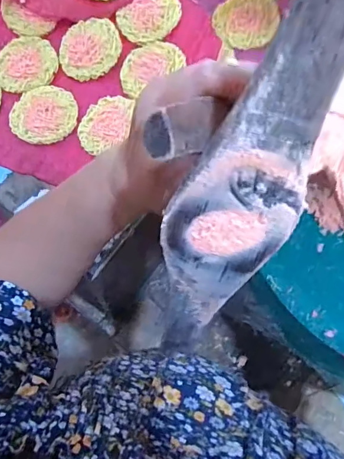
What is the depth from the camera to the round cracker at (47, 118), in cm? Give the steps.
Edges: (8, 115), (78, 115)
Actual span across the line of sight ~ 8.3 cm
Span in pixels = 78 - 8 = 70 px
Focal length ~ 440 px
Distance from the camera = focal length * actual span / span in pixels = 440 * 8.3 / 70 = 52.2 cm
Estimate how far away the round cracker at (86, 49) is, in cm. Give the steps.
Edges: (58, 49), (121, 49)
Actual span across the line of sight ~ 7.8 cm
Span in pixels = 121 - 58 = 63 px
Distance from the camera = focal length * actual span / span in pixels = 440 * 7.8 / 63 = 54.5 cm
